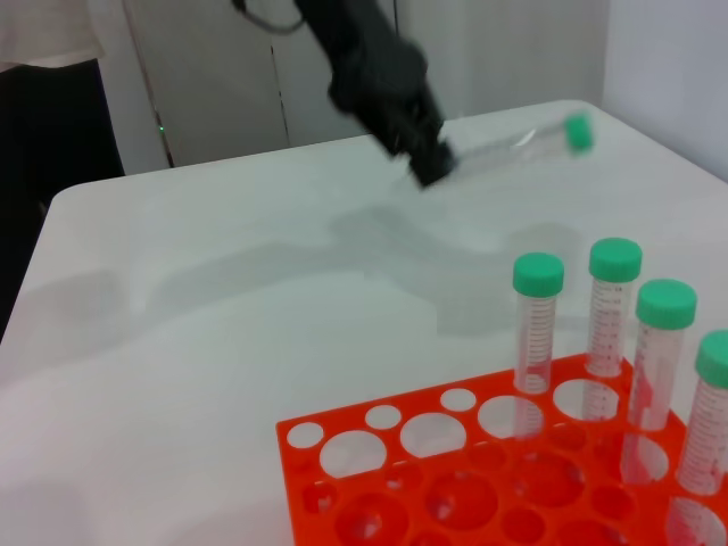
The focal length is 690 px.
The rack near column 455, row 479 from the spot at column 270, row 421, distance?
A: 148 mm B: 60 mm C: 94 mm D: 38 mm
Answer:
A: 148 mm
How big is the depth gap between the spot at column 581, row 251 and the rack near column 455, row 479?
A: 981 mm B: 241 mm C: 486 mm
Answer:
B: 241 mm
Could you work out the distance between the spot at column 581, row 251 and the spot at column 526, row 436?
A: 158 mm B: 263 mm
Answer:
B: 263 mm
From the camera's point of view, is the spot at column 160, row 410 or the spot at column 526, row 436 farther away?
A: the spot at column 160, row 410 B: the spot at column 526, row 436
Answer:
A: the spot at column 160, row 410
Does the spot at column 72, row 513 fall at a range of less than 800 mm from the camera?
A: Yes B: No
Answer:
A: Yes
